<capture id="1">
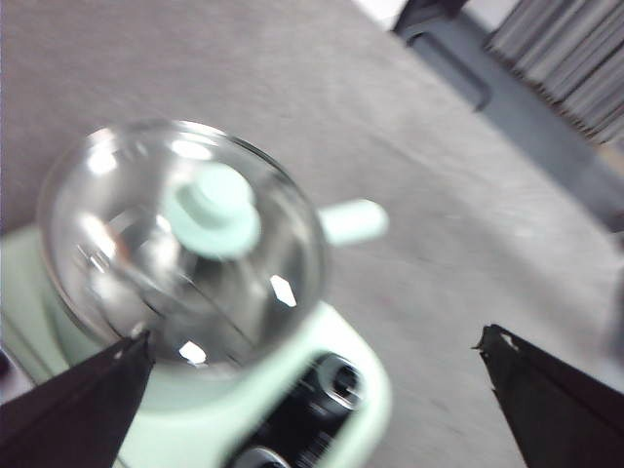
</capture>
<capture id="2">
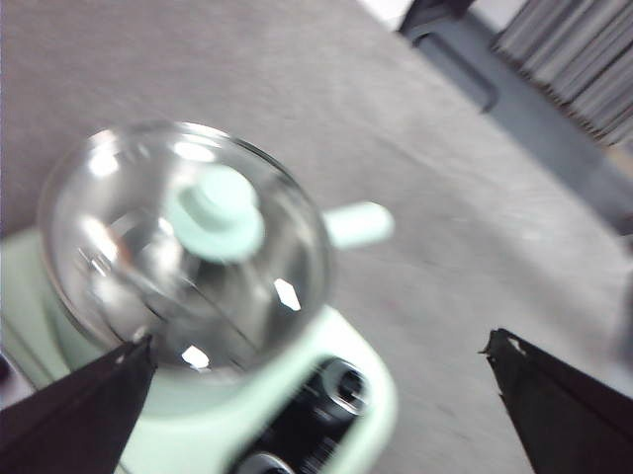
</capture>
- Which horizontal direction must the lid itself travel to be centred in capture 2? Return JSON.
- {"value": "right"}
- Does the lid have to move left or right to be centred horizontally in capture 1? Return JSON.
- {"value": "right"}
